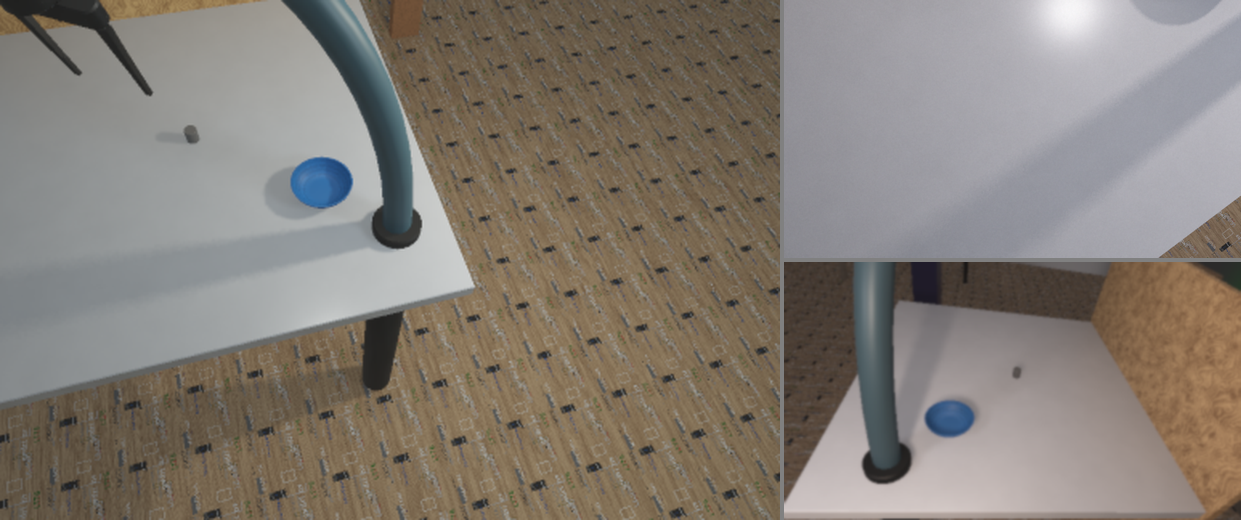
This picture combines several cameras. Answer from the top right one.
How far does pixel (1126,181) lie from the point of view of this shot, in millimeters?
436
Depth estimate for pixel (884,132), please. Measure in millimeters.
416
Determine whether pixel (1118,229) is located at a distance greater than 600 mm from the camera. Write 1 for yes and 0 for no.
0
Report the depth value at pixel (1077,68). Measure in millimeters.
404
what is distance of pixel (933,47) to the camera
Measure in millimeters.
395
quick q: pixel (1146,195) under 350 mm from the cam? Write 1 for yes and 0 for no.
0
